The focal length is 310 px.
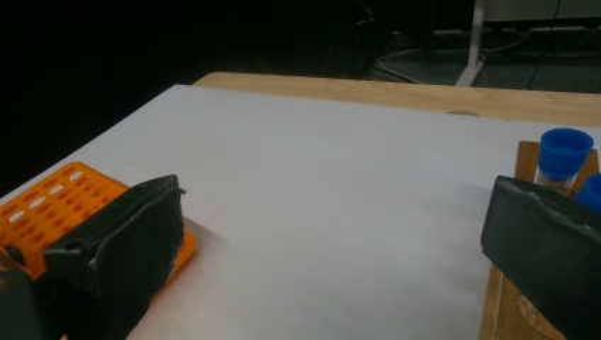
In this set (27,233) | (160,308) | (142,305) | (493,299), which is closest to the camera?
(142,305)

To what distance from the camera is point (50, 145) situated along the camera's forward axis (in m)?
0.843

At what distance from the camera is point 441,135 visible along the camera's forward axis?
335 millimetres

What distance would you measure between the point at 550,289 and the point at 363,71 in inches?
73.09

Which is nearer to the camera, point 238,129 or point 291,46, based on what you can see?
point 238,129

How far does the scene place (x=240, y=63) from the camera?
1598 mm

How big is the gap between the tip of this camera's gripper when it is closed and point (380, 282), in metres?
0.149

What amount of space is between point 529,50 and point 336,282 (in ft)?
6.274

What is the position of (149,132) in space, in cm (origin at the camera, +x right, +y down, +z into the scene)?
(-25.2, -6.2, 51.4)

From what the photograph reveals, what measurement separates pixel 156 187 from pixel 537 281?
0.092 m

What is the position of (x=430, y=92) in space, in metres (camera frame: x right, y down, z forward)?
(0.185, -0.109, 0.436)

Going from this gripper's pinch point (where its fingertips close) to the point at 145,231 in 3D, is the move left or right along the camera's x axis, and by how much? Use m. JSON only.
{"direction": "left", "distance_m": 0.043}

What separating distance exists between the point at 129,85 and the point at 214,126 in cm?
72.5

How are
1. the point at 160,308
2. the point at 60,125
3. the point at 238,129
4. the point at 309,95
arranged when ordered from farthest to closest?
the point at 60,125
the point at 309,95
the point at 238,129
the point at 160,308

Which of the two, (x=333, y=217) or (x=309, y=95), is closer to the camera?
(x=333, y=217)

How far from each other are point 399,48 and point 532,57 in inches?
28.46

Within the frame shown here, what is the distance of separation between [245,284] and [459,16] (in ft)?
6.962

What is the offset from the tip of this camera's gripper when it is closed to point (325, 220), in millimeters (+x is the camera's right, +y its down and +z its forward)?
(15, 40, 174)

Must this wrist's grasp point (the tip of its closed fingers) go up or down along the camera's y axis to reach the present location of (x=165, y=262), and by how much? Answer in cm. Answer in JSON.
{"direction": "down", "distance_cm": 1.7}

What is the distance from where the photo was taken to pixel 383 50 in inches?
78.45

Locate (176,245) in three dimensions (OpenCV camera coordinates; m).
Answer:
(-0.033, 0.020, 0.081)

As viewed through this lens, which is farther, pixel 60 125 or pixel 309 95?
pixel 60 125

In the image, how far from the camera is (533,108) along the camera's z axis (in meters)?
0.360

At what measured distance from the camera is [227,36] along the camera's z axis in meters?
1.464

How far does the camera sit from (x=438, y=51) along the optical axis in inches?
71.87

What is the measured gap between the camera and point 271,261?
26.6cm

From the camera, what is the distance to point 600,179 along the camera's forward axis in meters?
0.108
